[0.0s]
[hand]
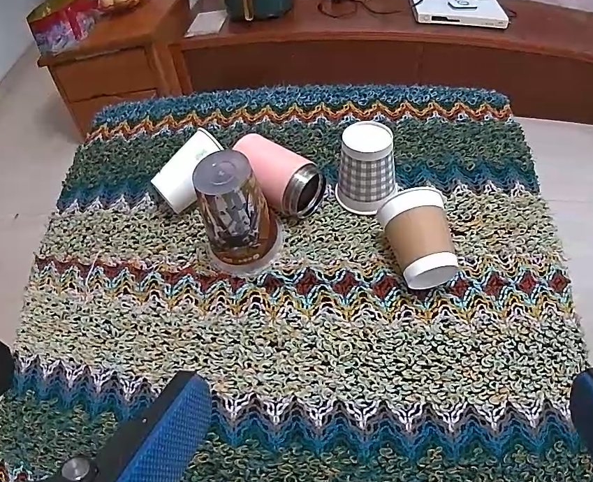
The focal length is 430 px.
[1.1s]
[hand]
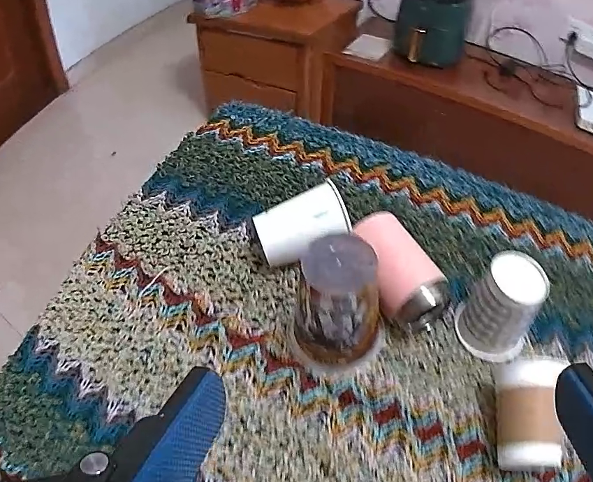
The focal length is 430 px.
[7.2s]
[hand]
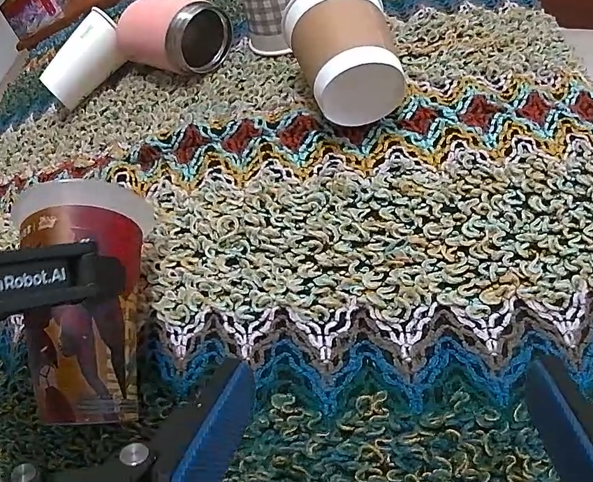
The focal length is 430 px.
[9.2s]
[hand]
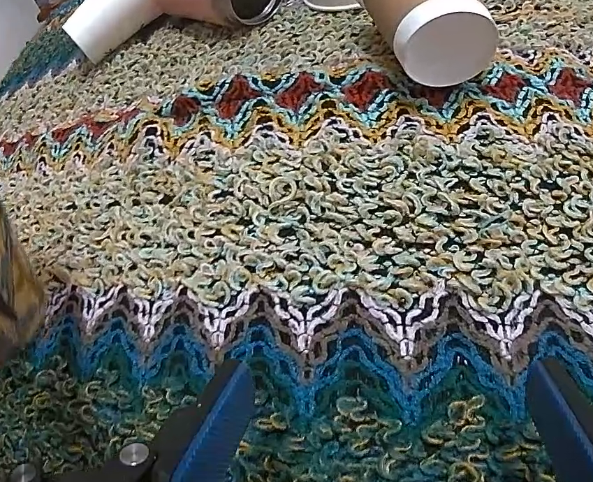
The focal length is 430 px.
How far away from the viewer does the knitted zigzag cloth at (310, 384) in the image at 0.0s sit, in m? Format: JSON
{"answer_m": 0.380}
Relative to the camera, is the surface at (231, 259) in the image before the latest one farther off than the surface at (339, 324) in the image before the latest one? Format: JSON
{"answer": true}
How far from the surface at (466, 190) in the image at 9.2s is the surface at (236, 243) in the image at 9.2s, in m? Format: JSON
{"answer_m": 0.108}
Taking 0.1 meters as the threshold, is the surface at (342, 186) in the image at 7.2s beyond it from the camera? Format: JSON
{"answer": true}
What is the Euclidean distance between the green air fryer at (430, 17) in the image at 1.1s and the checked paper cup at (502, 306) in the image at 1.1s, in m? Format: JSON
{"answer_m": 1.084}
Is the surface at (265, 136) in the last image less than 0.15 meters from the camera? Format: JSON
{"answer": false}
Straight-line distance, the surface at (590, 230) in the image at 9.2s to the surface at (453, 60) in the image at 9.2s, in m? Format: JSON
{"answer_m": 0.107}
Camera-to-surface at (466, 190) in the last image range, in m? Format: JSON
{"answer_m": 0.182}
